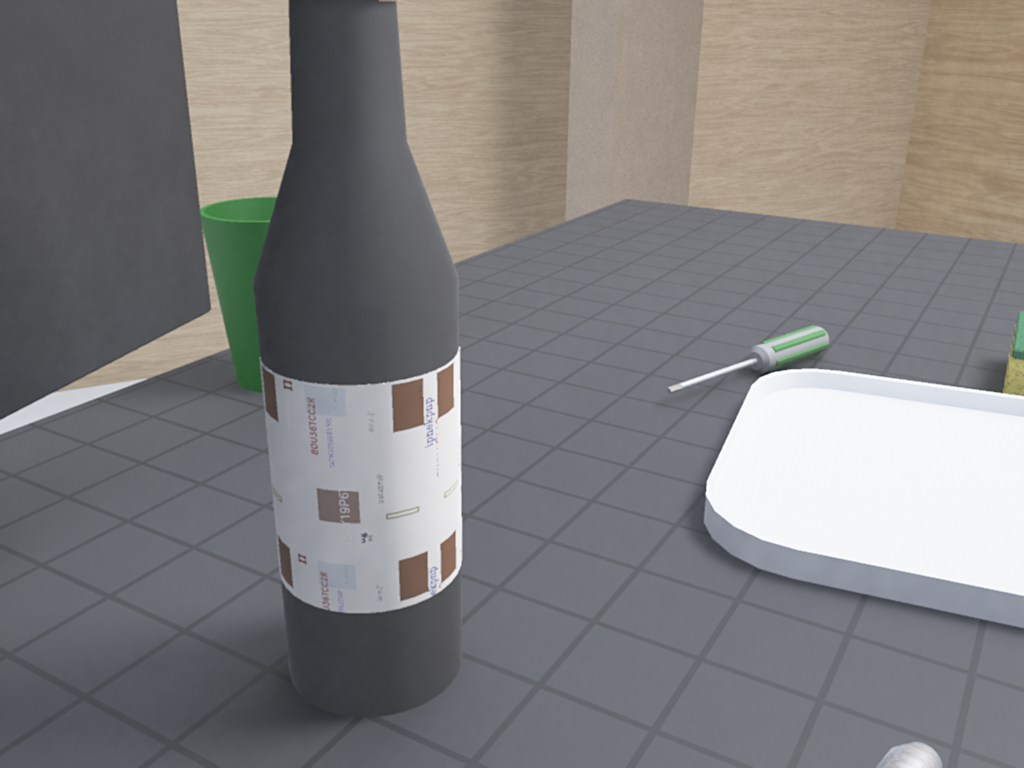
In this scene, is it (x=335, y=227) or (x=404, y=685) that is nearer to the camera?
(x=335, y=227)

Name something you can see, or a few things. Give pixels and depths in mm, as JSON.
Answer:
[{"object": "screwdriver", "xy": [773, 354], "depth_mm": 586}]

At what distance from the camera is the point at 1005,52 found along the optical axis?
336.3 centimetres

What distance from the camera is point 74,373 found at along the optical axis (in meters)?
0.303

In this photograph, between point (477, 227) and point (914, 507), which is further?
point (477, 227)

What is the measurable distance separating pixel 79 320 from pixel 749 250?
71.0 centimetres

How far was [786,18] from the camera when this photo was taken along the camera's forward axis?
3.304m

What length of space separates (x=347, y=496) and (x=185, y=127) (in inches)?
6.39

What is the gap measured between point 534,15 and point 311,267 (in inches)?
111.48

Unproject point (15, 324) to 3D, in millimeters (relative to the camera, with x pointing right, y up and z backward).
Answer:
(-145, 17, -276)

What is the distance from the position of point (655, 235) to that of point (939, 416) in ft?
1.546

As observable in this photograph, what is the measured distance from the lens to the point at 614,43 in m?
2.259

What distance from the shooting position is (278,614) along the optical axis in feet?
1.163

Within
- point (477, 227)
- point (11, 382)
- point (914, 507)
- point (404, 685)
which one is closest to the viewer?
point (11, 382)

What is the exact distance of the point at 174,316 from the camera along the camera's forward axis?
0.351 m

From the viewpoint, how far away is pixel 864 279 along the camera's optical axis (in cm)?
80.8

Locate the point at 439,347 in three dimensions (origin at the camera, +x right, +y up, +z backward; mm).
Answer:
(-21, 11, -272)

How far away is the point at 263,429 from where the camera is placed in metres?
0.509
